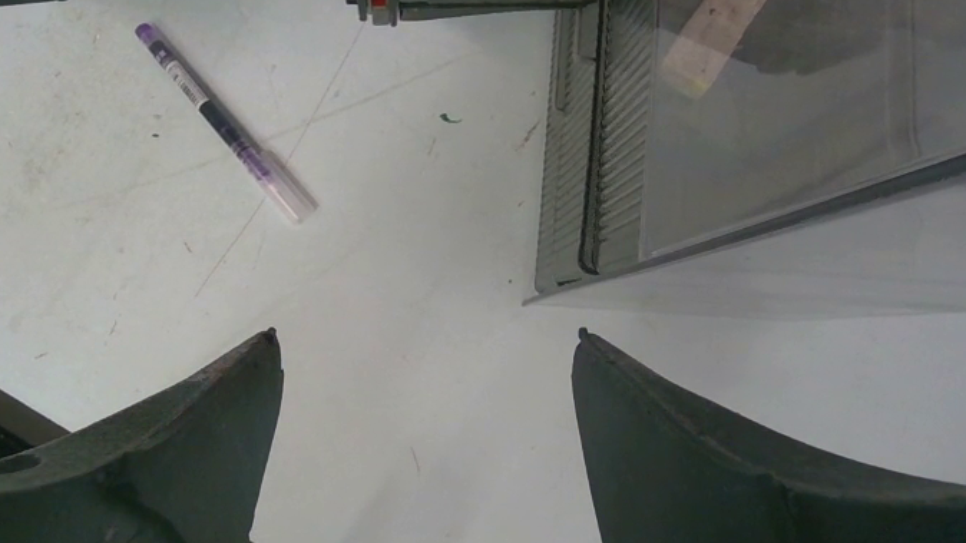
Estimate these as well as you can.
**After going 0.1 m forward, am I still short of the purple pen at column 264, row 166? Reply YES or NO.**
YES

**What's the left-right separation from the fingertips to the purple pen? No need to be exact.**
0.09 m to the left

